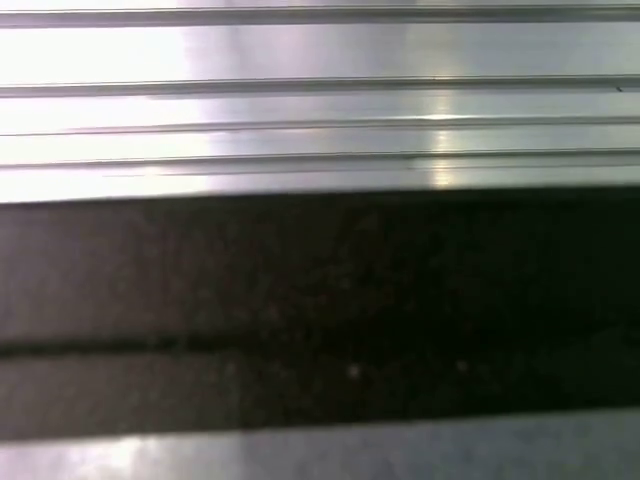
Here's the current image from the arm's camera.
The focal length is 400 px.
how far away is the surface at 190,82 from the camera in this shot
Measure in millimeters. Somewhere near 200 millimeters.
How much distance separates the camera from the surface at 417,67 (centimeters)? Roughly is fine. The surface at 417,67 sits about 20 centimeters away.
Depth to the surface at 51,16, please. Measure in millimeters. 199 millimeters.
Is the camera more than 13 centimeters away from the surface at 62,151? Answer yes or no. yes
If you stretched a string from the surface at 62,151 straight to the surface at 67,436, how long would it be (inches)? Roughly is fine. 5 inches
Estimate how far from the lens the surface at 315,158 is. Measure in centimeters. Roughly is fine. 20 centimeters, roughly.
